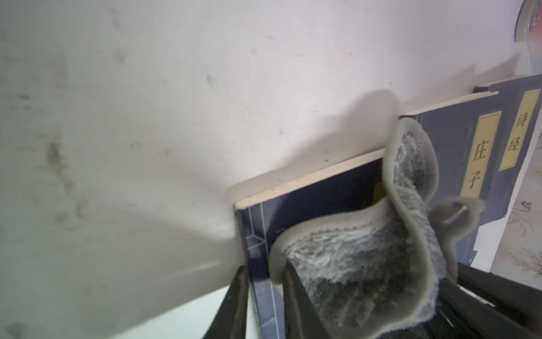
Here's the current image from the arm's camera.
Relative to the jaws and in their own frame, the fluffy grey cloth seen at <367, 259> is 5 centimetres right, 0 centimetres up and 1 centimetre forward.
